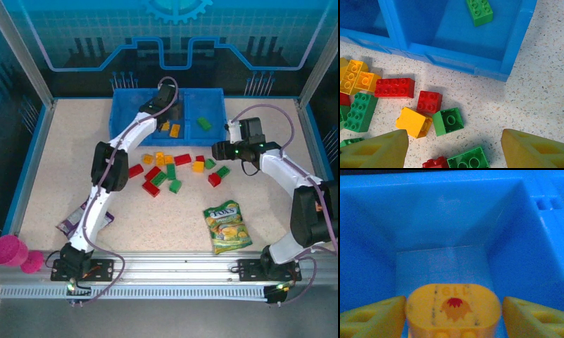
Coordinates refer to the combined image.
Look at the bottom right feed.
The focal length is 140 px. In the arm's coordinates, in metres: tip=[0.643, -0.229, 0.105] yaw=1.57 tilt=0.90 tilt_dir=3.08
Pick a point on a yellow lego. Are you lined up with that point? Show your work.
Yellow lego: at (454, 304)
Going straight down, the gripper lands at: (453, 303)
Offset right in the image ≈ -0.001 m
Offset up in the image ≈ -0.002 m
Image right, in the arm's axes = (cos(yaw), sin(yaw)) = (cos(1.57), sin(1.57)) = (0.001, 1.000)
Image up, in the arm's axes = (-sin(yaw), cos(yaw)) = (-1.000, 0.001)
Move = offset right × image right + offset up × image up = -0.001 × (0.001, 1.000) + (-0.002) × (-1.000, 0.001) = (0.002, -0.001) m
New position = tip + move = (0.643, -0.229) + (0.002, -0.001) = (0.645, -0.230) m
Length of the move = √(0.002² + (-0.001)²) = 0.002 m
Lined up (within 0.02 m)? 0.002 < 0.02, so yes
